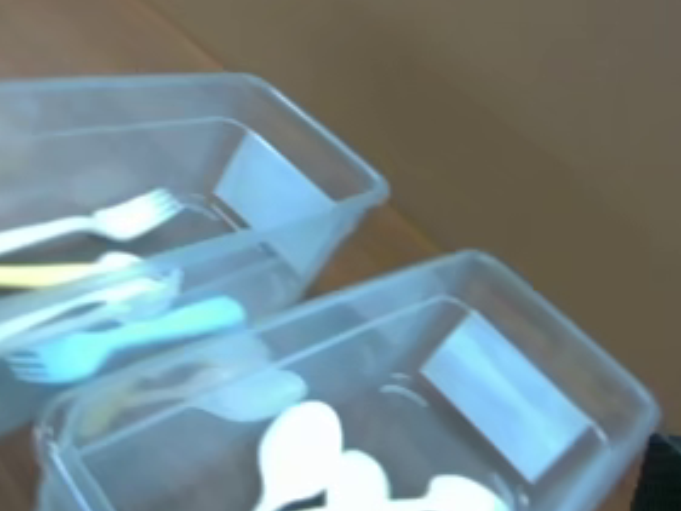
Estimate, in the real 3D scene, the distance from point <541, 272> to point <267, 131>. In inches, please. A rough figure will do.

11 in

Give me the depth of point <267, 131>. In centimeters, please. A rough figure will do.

51 cm

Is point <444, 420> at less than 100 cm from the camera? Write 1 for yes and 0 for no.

1

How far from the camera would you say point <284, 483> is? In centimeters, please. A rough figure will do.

38 cm

